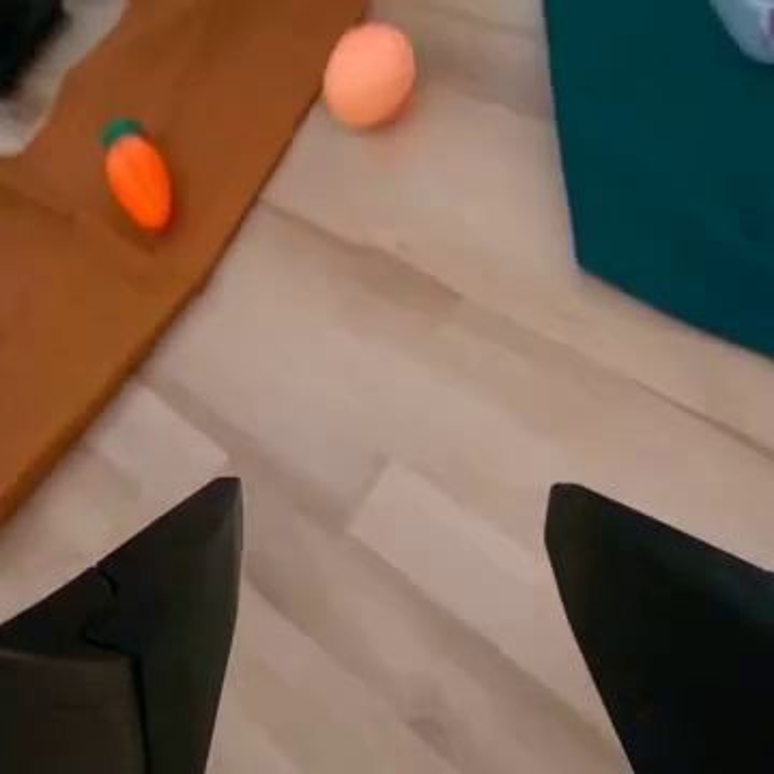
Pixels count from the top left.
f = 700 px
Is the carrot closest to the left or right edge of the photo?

left

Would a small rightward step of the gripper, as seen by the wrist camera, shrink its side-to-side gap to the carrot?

no

